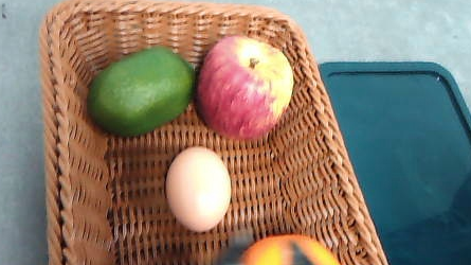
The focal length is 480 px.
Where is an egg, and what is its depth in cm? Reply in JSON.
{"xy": [198, 178], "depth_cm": 31.9}
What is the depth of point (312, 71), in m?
0.380
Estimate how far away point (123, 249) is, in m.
0.319
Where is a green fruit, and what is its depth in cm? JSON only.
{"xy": [142, 91], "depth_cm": 32.3}
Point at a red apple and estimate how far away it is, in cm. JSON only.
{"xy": [246, 85], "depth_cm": 33.2}
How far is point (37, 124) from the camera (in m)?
0.356
